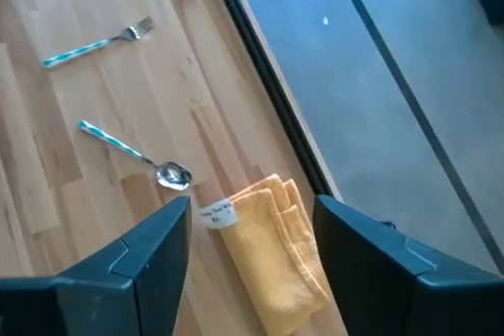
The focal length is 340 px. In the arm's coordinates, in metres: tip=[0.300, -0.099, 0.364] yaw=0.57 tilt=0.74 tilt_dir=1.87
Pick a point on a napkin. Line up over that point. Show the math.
Napkin: pixel (276, 238)
Going straight down, the gripper lands at: (167, 257)
Offset right in the picture ~ 0.148 m
Offset up in the picture ~ 0.027 m
Picture right, in the arm's axes = (cos(yaw), sin(yaw)) = (cos(0.57), sin(0.57)) = (0.842, 0.540)
Picture up, in the arm's axes = (-sin(yaw), cos(yaw)) = (-0.540, 0.842)
Move = offset right * picture right + offset up * picture up = 0.148 * (0.842, 0.540) + 0.027 * (-0.540, 0.842) = (0.110, 0.103) m
Goal = tip + move = (0.300, -0.099) + (0.110, 0.103) = (0.410, 0.004) m
Distance to move = sqrt(0.110**2 + 0.103**2) = 0.151 m
Lined up already (within 0.02 m)? 0.151 >= 0.02, so no
